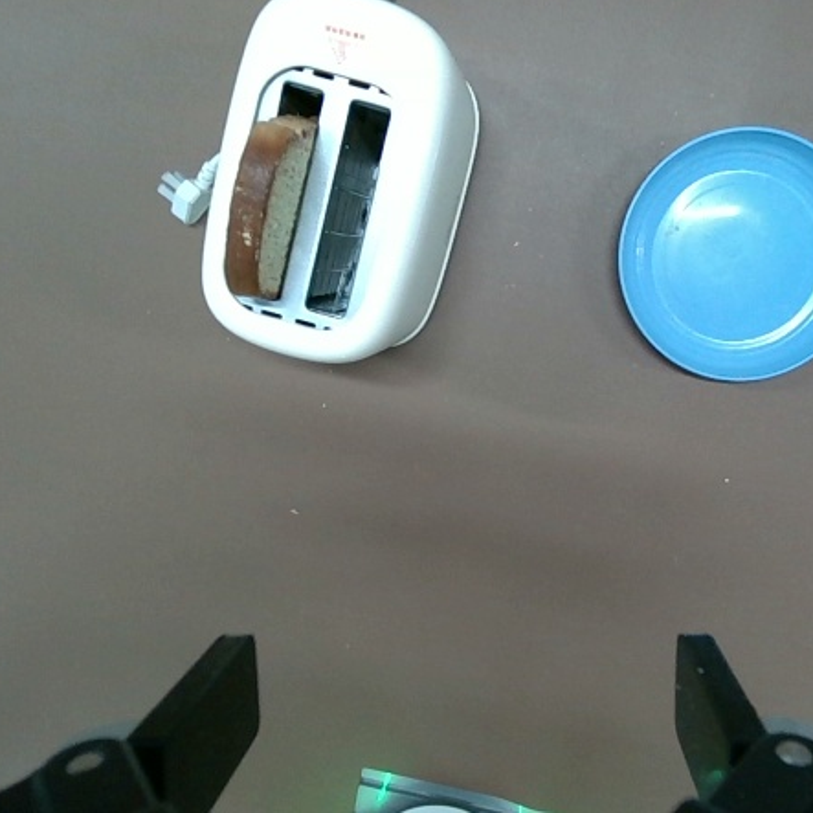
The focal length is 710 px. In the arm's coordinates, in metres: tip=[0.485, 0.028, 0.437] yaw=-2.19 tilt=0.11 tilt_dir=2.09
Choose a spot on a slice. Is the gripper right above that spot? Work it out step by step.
Slice: pixel (274, 166)
Spot straight below the gripper: (527, 354)
Gap right in the image ≈ -0.128 m
Gap up in the image ≈ 0.136 m
Image right, in the arm's axes = (cos(yaw), sin(yaw)) = (cos(-2.19), sin(-2.19)) = (-0.580, -0.814)
Image up, in the arm's axes = (-sin(yaw), cos(yaw)) = (0.814, -0.580)
Move = gap right · image right + gap up · image up = -0.128 · (-0.580, -0.814) + 0.136 · (0.814, -0.580) = (0.185, 0.025) m
Goal = tip + move = (0.485, 0.028) + (0.185, 0.025) = (0.670, 0.053) m
Distance to move = √(0.185² + 0.025²) = 0.187 m
Lined up (within 0.02 m)? 0.187 ≥ 0.02, so no
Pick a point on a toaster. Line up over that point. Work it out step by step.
Toaster: pixel (344, 59)
Spot straight below the gripper: (527, 354)
Gap right in the image ≈ -0.099 m
Gap up in the image ≈ 0.199 m
Image right, in the arm's axes = (cos(yaw), sin(yaw)) = (cos(-2.19), sin(-2.19)) = (-0.580, -0.814)
Image up, in the arm's axes = (-sin(yaw), cos(yaw)) = (0.814, -0.580)
Move = gap right · image right + gap up · image up = -0.099 · (-0.580, -0.814) + 0.199 · (0.814, -0.580) = (0.219, -0.035) m
Goal = tip + move = (0.485, 0.028) + (0.219, -0.035) = (0.704, -0.007) m
Distance to move = √(0.219² + (-0.035)²) = 0.222 m
Lined up to begin with (within 0.02 m)? 0.222 ≥ 0.02, so no
